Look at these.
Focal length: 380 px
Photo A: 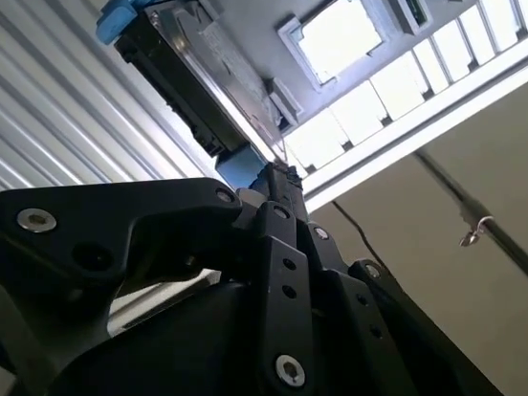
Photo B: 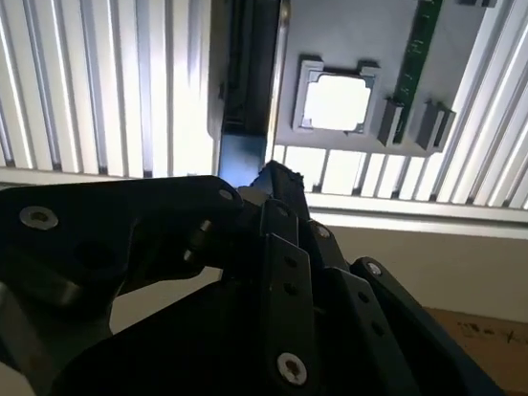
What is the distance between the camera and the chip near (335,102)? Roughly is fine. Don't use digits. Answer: Two hundred ninety-eight millimetres.
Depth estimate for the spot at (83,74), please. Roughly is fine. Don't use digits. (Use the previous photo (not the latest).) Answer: Three hundred two millimetres.
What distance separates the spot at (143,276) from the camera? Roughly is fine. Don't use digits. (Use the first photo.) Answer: Ninety-five millimetres.
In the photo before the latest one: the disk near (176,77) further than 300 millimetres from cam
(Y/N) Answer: N.
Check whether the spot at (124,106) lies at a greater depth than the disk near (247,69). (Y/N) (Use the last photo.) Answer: Y.
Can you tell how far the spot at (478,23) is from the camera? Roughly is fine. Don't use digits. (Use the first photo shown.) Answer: Two hundred eighty-nine millimetres.
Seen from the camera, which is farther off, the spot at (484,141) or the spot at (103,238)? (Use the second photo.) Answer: The spot at (484,141).
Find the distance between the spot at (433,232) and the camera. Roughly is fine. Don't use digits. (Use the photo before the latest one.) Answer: One thousand one hundred eighteen millimetres.
